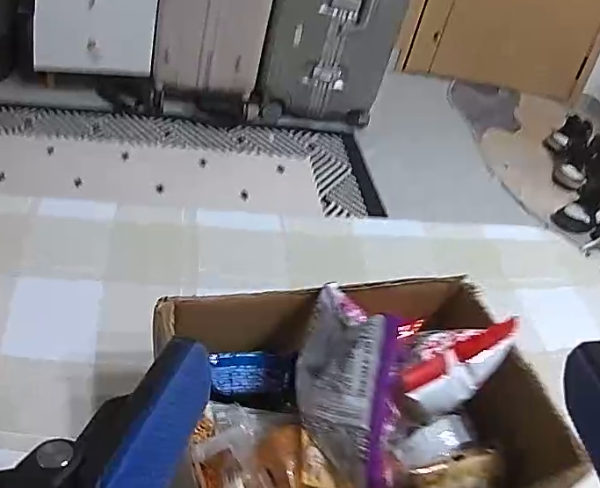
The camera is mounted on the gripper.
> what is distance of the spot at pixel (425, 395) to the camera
The spot at pixel (425, 395) sits about 31.4cm away.
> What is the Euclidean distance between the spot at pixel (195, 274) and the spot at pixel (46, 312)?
~14.8cm
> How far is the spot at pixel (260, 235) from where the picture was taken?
Estimated at 56.5cm.
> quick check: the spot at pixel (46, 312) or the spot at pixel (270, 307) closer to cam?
The spot at pixel (270, 307) is closer to the camera.
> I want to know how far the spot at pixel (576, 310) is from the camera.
It's about 55.1cm away.
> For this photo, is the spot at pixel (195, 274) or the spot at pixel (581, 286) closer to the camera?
That's the spot at pixel (195, 274).
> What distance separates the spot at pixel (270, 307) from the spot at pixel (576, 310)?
The distance is about 39.0cm.
